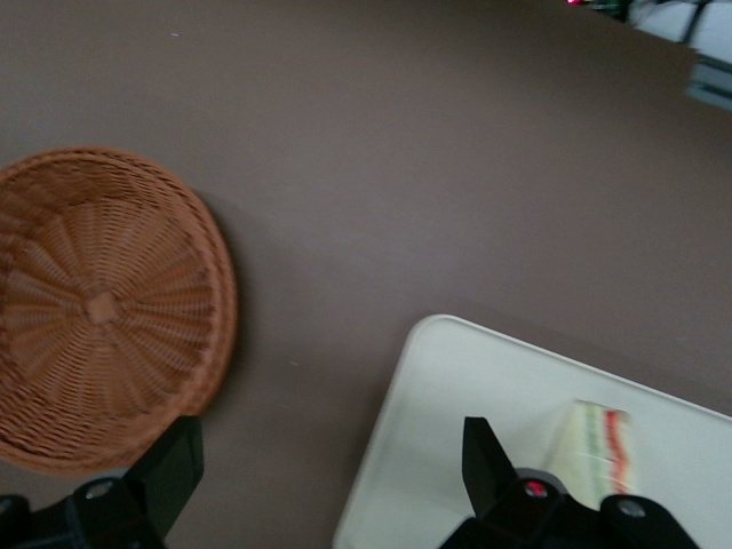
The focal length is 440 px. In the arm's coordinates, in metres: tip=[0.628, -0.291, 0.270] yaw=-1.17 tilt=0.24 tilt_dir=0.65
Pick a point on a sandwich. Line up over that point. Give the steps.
Sandwich: pixel (595, 447)
Where the gripper would land: (372, 352)
Gap right in the image ≈ 0.189 m
Gap up in the image ≈ -0.077 m
Image right, in the arm's axes = (cos(yaw), sin(yaw)) = (cos(-1.17), sin(-1.17)) = (0.390, -0.921)
Image up, in the arm's axes = (-sin(yaw), cos(yaw)) = (0.921, 0.390)
Move = gap right · image right + gap up · image up = 0.189 · (0.390, -0.921) + (-0.077) · (0.921, 0.390) = (0.003, -0.204) m
New position = tip + move = (0.628, -0.291) + (0.003, -0.204) = (0.631, -0.495) m
Distance to move = √(0.003² + (-0.204)²) = 0.204 m
Lined up already (within 0.02 m)? 0.204 ≥ 0.02, so no
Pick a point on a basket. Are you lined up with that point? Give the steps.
Basket: pixel (103, 303)
Where the gripper would land: (372, 352)
Gap right in the image ≈ -0.263 m
Gap up in the image ≈ 0.051 m
Image right, in the arm's axes = (cos(yaw), sin(yaw)) = (cos(-1.17), sin(-1.17)) = (0.390, -0.921)
Image up, in the arm's axes = (-sin(yaw), cos(yaw)) = (0.921, 0.390)
Move = gap right · image right + gap up · image up = -0.263 · (0.390, -0.921) + 0.051 · (0.921, 0.390) = (-0.056, 0.262) m
New position = tip + move = (0.628, -0.291) + (-0.056, 0.262) = (0.572, -0.029) m
Distance to move = √((-0.056)² + 0.262²) = 0.268 m
Lined up (within 0.02 m)? 0.268 ≥ 0.02, so no
